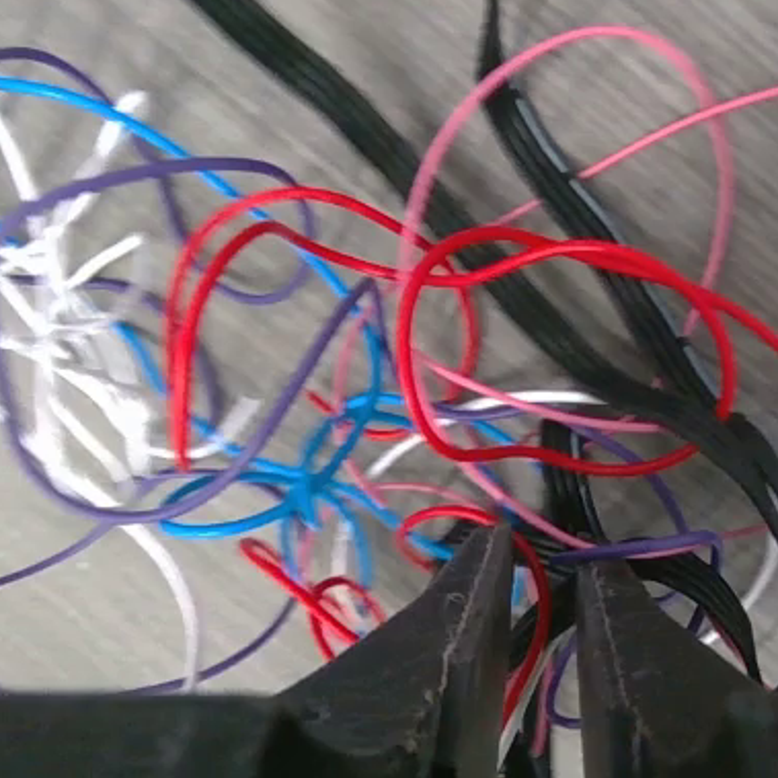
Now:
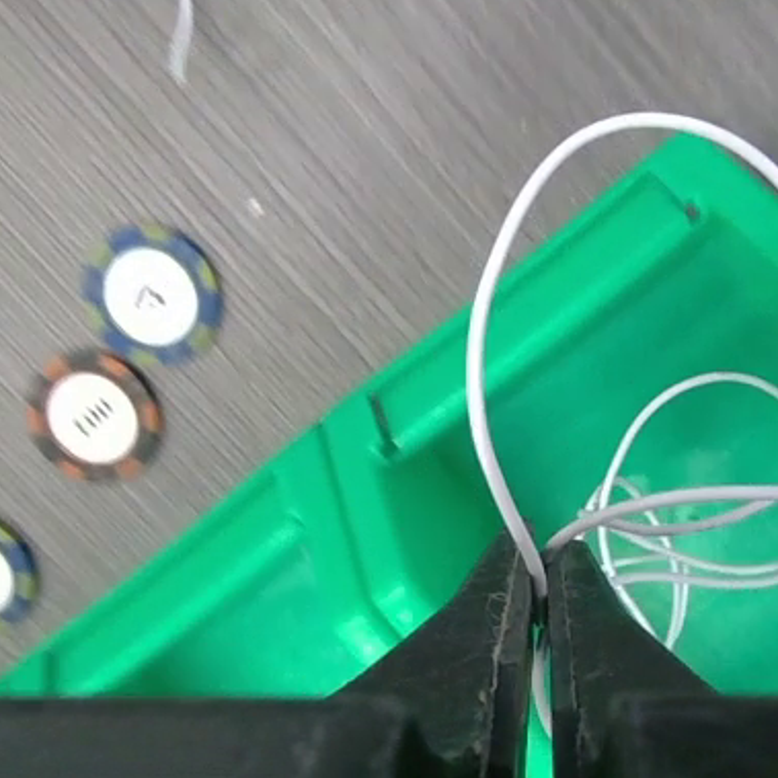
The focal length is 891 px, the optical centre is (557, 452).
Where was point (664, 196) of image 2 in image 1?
out of view
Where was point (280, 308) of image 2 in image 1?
out of view
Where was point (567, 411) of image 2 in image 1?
out of view
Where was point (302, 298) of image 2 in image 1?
out of view
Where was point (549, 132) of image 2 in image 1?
out of view
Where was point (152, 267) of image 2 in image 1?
out of view
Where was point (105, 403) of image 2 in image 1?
out of view
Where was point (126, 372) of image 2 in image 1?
out of view
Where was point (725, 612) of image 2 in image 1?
out of view
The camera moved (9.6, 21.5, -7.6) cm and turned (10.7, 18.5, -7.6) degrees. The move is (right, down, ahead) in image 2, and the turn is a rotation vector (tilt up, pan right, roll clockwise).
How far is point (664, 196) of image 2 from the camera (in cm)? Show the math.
Same point in image 1: out of view, so can't triangulate
Estimated depth ≈ 21.2 cm
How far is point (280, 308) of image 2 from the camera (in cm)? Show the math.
Same point in image 1: out of view, so can't triangulate
Estimated depth ≈ 26.0 cm
